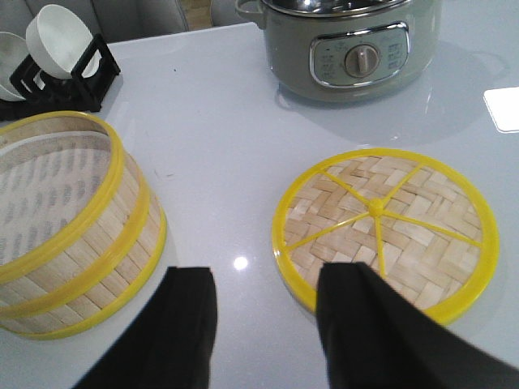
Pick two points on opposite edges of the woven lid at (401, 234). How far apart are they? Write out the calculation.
True span ≈ 21.5 cm
Edges: (274, 222), (497, 244)
Span in pixels = √((497 - 274)² + (244 - 222)²) = 224 px
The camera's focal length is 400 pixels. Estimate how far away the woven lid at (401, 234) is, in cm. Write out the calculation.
Distance from the camera = focal length · true span / span in pixels = 400 · 21.5 / 224 = 38.4 cm
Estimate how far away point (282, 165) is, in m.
0.520
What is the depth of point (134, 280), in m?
0.426
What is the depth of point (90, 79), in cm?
67.5
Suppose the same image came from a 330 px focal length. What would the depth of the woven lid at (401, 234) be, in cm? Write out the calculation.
Distance from the camera = focal length · true span / span in pixels = 330 · 21.5 / 224 = 31.7 cm
